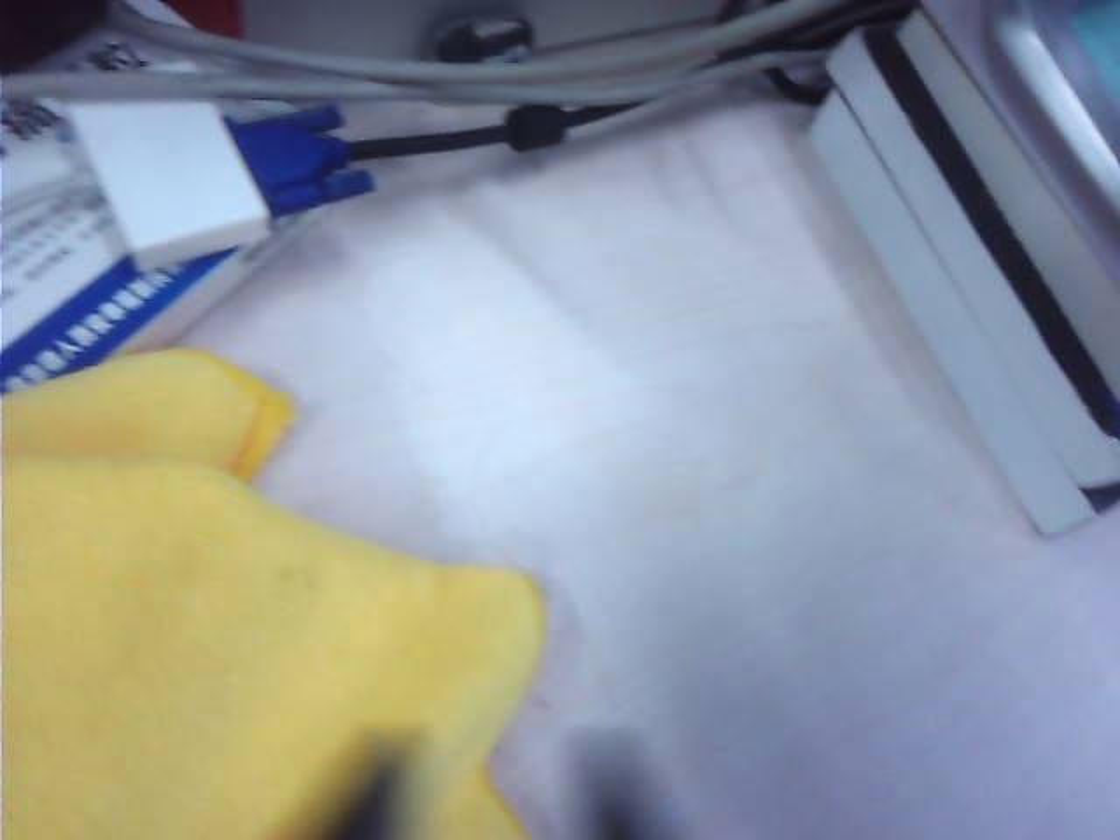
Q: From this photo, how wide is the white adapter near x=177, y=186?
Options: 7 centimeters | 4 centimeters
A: 4 centimeters
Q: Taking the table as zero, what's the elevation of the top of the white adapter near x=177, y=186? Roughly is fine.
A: 4 centimeters.
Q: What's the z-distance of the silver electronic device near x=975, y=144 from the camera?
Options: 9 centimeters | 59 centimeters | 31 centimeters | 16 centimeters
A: 31 centimeters
